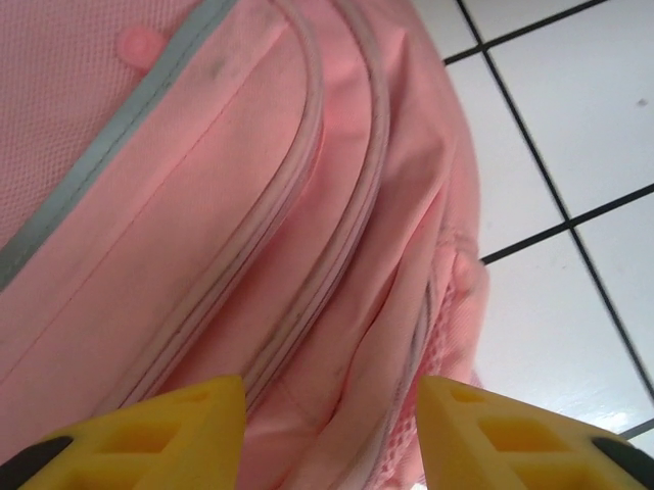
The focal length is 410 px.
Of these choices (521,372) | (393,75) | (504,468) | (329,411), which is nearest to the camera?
(504,468)

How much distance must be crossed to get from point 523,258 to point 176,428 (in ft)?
0.580

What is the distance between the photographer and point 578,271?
0.195 meters

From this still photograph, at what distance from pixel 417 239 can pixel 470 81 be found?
115 mm

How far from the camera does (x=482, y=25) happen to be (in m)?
0.208

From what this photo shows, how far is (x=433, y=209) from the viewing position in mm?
139

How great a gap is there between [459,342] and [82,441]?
114mm

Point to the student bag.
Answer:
(205,204)

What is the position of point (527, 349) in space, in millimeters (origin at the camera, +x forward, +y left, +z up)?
(191, -96, -49)

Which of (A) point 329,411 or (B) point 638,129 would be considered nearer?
(A) point 329,411

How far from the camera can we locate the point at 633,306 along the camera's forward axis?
0.193 meters

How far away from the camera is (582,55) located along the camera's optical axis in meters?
0.206

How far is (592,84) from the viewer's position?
0.205m

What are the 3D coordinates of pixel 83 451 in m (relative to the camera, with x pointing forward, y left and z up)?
(0.062, 0.037, -0.031)

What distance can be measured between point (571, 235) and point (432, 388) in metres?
0.155

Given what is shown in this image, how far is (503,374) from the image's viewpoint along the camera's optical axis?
189 mm

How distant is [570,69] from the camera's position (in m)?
0.205

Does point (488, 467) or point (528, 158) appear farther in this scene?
point (528, 158)
